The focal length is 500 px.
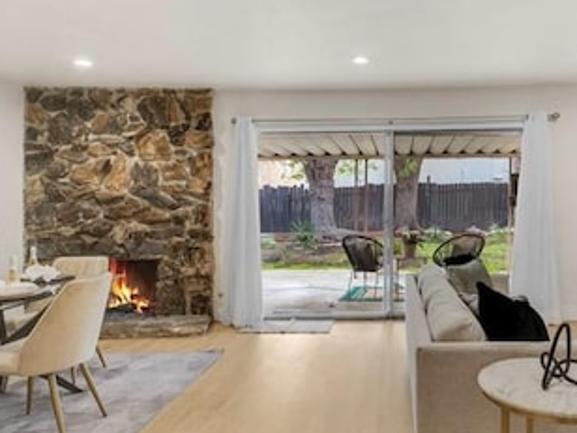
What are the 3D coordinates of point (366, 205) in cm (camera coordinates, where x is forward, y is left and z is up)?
(571, -92, 13)

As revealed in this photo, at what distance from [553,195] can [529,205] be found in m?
0.30

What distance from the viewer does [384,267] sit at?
18.0 feet

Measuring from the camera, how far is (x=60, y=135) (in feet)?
19.2

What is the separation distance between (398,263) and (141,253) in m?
2.76

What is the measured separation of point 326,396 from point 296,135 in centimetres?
317

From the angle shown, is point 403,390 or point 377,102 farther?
point 377,102

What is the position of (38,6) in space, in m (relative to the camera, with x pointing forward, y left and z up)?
(3.37, 1.47, 1.29)

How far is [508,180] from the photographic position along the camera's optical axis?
5312 millimetres

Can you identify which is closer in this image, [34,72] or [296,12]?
[296,12]

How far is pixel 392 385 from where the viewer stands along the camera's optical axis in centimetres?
356

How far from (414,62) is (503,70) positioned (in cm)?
88

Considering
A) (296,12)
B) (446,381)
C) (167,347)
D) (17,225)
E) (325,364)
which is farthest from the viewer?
(17,225)

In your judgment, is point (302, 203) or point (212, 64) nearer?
point (212, 64)

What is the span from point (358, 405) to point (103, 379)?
6.40ft

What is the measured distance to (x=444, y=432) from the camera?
214 cm

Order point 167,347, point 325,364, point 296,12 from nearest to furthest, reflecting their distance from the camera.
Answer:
point 296,12 < point 325,364 < point 167,347

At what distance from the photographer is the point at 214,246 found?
5760 millimetres

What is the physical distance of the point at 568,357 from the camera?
5.28ft

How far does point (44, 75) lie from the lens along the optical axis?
5.29 metres

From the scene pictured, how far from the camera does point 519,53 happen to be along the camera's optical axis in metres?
3.80

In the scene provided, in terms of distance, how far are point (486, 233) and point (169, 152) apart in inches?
141

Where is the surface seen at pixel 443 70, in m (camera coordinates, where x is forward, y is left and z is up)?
(4.38, -1.42, 1.33)
